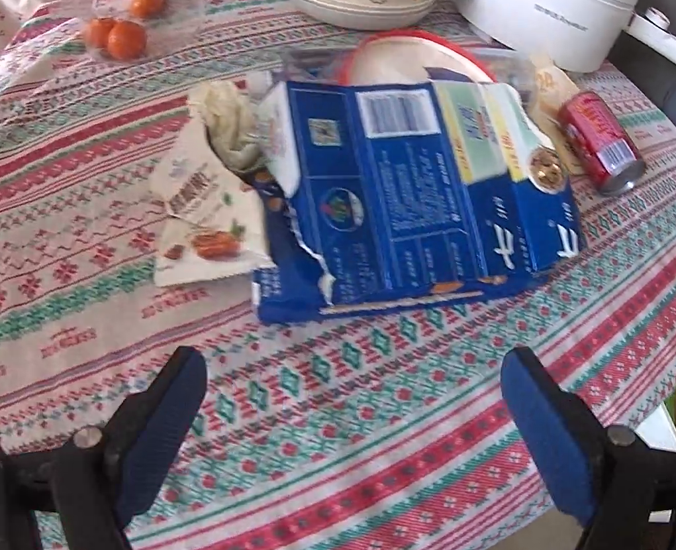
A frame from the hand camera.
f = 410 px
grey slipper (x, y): not in this picture
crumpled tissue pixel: (230, 124)
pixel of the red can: (602, 144)
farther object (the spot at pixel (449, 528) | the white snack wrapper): white snack wrapper
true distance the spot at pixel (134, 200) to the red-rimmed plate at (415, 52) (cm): 21.5
